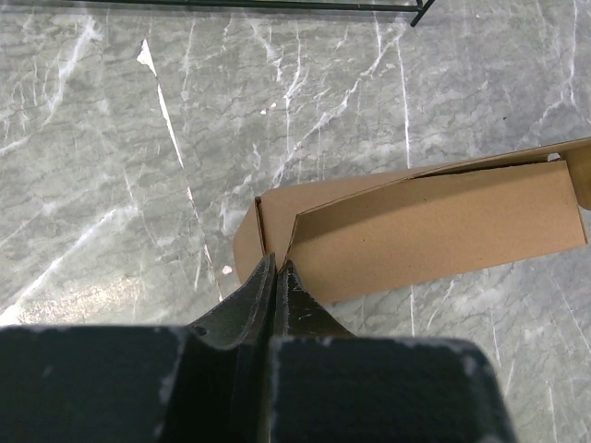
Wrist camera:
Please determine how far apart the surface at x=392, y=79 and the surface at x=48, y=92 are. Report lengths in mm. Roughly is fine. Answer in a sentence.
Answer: Measured in 3D, the distance from the surface at x=392, y=79 to the surface at x=48, y=92 is 264 mm.
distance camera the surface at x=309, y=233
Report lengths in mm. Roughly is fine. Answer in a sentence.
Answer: The range from the camera to the surface at x=309, y=233 is 165 mm.
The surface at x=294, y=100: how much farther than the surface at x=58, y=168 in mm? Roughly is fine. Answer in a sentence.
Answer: The depth gap between the surface at x=58, y=168 and the farther surface at x=294, y=100 is 62 mm.
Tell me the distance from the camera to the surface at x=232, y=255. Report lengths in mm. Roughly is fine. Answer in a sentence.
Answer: From where the picture was taken, the surface at x=232, y=255 is about 240 mm away.
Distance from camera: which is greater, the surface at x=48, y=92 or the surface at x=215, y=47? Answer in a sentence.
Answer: Of the pair the surface at x=48, y=92 and the surface at x=215, y=47, the one farther out is the surface at x=215, y=47.
